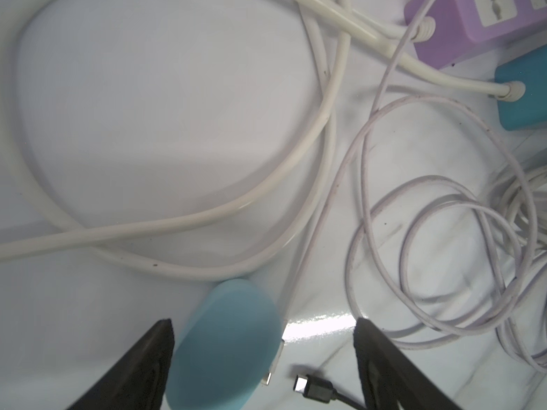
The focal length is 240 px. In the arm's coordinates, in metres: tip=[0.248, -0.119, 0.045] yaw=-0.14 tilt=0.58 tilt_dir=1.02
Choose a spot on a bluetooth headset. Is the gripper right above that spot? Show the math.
Bluetooth headset: pixel (223, 345)
Going straight down, the gripper lands at: (261, 327)
Error right in the image: about -0.017 m
Error up in the image: about -0.004 m
Image right, in the arm's axes = (cos(yaw), sin(yaw)) = (cos(-0.14), sin(-0.14)) = (0.990, -0.140)
Image up, in the arm's axes = (-sin(yaw), cos(yaw)) = (0.140, 0.990)
Move = error right * image right + error up * image up = -0.017 * (0.990, -0.140) + (-0.004) * (0.140, 0.990) = (-0.017, -0.002) m
Goal = tip + move = (0.248, -0.119) + (-0.017, -0.002) = (0.231, -0.121) m
Length of the move = sqrt((-0.017)^2 + (-0.002)^2) = 0.017 m
Lined up (within 0.02 m)? 0.017 < 0.02, so yes
